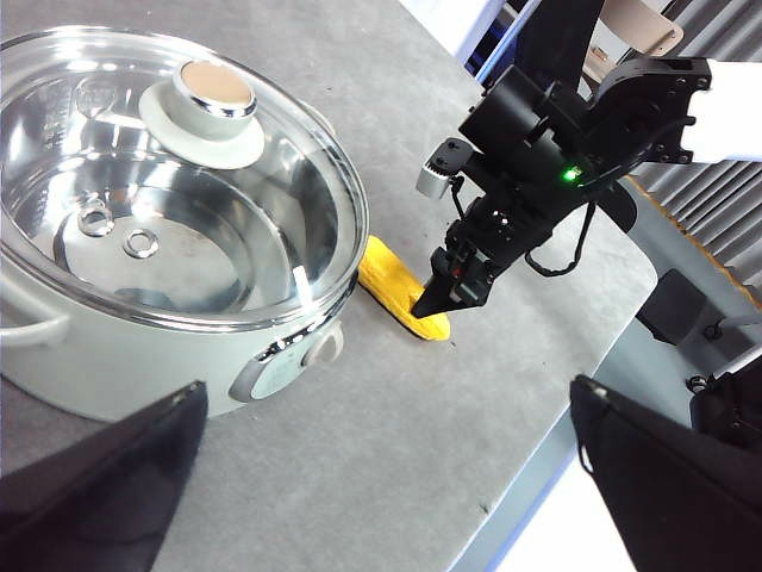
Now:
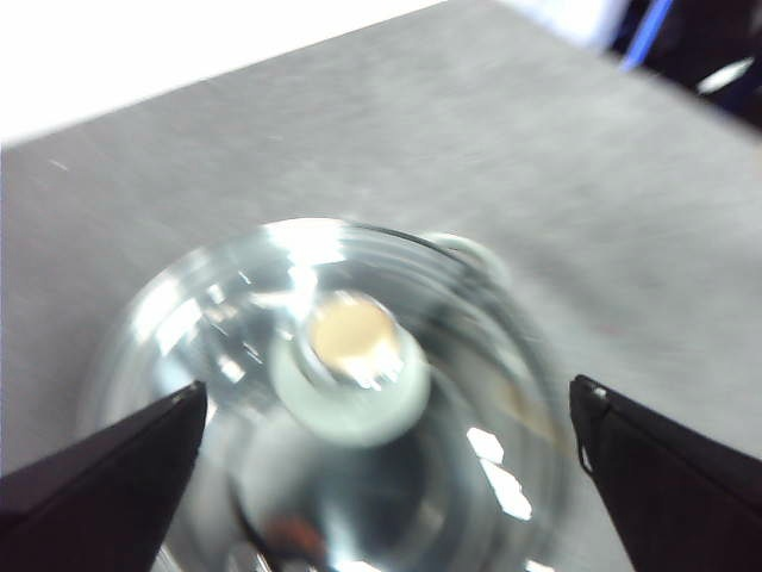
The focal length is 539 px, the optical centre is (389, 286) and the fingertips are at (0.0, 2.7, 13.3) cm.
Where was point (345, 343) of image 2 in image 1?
[208, 87]
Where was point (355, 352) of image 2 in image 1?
[215, 98]
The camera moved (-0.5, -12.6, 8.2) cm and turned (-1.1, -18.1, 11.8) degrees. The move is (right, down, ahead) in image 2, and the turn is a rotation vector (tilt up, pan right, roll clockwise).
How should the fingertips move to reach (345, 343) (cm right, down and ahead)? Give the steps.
Match in image 1: (208, 87)
Lens distortion: small
Corrected for the turn = (208, 87) rotated by (1.1, 18.1, -11.8) degrees = (348, 110)
Shift in y = 110 - 343 = -233 px
Pixels from centre = 110 - 286 = -176 px
Depth = (focal length * move down - pixels from centre * move ahead) / shift = (539 * (-12.6) - (-176) * 8.2) / (-233) = (-6791.4 - (-1443.2)) / (-233) = -5348.2 / (-233) = 23.0 cm
Right of the camera = (x - centre x) * depth / focal length = (345 - 389) * 23.0 / 539 = -1.9 cm
Down from the camera = (y - centre y) * depth / focal length = (343 - 286) * 23.0 / 539 = 2.4 cm
From the fingertips = (right, down, depth) - fingertips = (-1.9, 2.4, 23.0) - (0.0, 2.7, 13.3) = (-1.9, -0.3, 9.7) cm
Would closing now pinch that exact spot? no
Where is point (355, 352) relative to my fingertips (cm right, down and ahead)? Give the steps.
Match in image 1: (215, 98)
Lens distortion: small
Corrected for the turn = (215, 98) rotated by (1.1, 18.1, -11.8) degrees = (356, 118)
Shift in y = 118 - 352 = -234 px
Pixels from centre = 118 - 286 = -168 px
Depth = (focal length * move down - pixels from centre * move ahead) / shift = (539 * (-12.6) - (-168) * 8.2) / (-234) = (-6791.4 - (-1377.6)) / (-234) = -5413.8 / (-234) = 23.1 cm
Right of the camera = (x - centre x) * depth / focal length = (355 - 389) * 23.1 / 539 = -1.5 cm
Down from the camera = (y - centre y) * depth / focal length = (352 - 286) * 23.1 / 539 = 2.8 cm
From the fingertips = (right, down, depth) - fingertips = (-1.5, 2.8, 23.1) - (0.0, 2.7, 13.3) = (-1.5, 0.1, 9.8) cm
Would closing now pinch that exact spot? no
